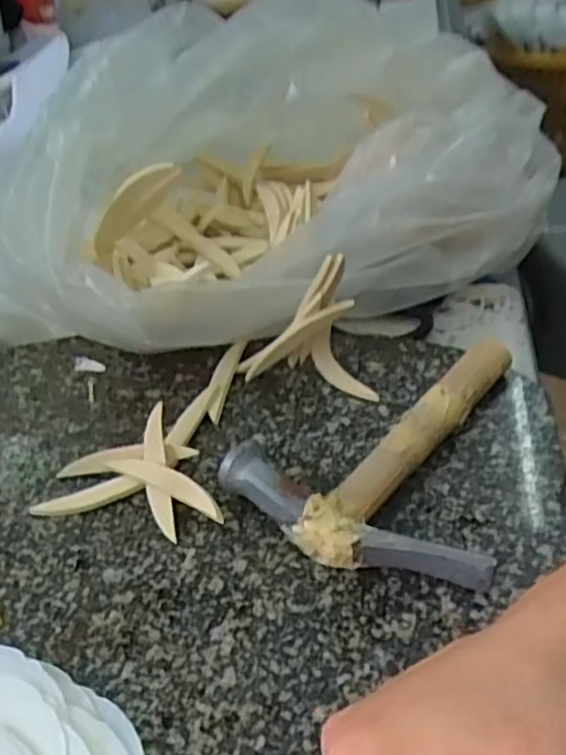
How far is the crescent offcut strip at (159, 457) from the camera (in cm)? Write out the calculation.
Opposite edges: (157, 403), (171, 542)
True size ≈ 7.5 cm
Size in the image = √((171 − 157)² + (542 − 403)²) = 140 px
Focal length ≈ 720 px
Distance = focal length × true size / size in the image = 720 × 7.5 / 140 = 38.6 cm
